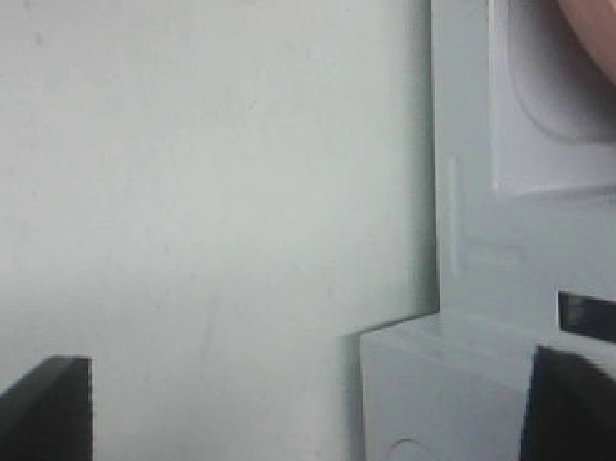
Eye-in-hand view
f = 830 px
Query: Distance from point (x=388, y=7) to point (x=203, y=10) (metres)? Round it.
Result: 0.07 m
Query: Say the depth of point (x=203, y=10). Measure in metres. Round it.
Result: 0.26 m
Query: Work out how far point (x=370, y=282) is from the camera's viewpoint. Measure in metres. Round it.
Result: 0.30 m
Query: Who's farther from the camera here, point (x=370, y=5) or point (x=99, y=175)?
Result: point (x=370, y=5)
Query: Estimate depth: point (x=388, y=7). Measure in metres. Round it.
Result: 0.29 m
